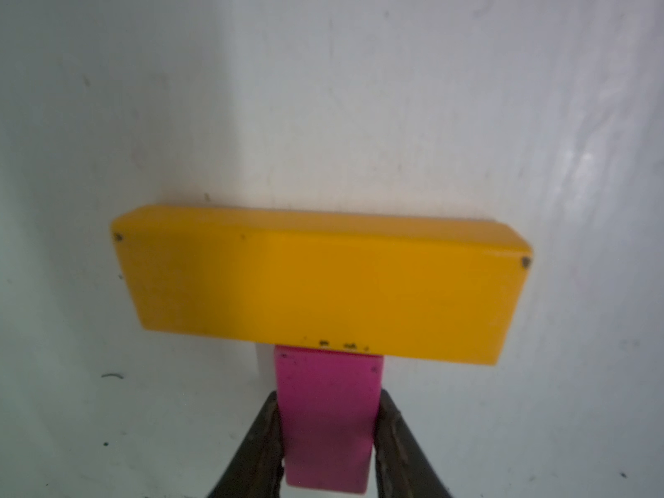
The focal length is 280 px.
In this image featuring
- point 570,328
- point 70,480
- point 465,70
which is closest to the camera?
point 465,70

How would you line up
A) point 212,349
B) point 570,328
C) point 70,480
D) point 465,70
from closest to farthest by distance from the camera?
point 465,70 → point 570,328 → point 212,349 → point 70,480

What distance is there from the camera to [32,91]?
2.63 inches

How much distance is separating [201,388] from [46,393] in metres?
0.08

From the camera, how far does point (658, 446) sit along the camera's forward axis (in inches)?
3.60

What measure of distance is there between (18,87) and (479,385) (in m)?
0.15

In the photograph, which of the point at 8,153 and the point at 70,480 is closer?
the point at 8,153

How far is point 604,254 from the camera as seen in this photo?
6.7cm

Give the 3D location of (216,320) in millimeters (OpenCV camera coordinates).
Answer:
(-29, 17, 71)

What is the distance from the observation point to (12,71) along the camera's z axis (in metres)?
0.07

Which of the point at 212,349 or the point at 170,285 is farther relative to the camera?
the point at 212,349

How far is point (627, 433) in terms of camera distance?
91mm

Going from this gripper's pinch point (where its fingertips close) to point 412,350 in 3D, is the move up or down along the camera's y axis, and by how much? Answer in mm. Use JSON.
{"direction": "up", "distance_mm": 27}

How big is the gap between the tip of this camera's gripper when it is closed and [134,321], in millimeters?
72

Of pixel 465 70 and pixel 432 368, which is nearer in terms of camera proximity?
pixel 465 70

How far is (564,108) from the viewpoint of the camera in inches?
2.19

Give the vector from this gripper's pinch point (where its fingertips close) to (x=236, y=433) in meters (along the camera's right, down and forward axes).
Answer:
(-0.039, 0.022, 0.020)

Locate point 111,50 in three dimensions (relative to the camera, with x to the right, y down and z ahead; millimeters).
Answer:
(-49, -41, 61)

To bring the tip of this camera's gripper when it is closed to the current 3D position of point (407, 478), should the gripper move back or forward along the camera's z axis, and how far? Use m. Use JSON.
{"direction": "back", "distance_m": 0.035}

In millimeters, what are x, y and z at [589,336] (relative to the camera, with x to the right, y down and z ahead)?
(71, 23, 77)

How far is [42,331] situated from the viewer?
0.10 meters

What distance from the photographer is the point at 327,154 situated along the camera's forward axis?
0.212 feet

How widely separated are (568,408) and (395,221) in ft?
0.28

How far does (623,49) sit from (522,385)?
8.3 centimetres

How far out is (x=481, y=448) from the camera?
0.336ft

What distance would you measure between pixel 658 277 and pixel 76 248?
15.9 centimetres

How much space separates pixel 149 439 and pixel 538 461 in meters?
0.16
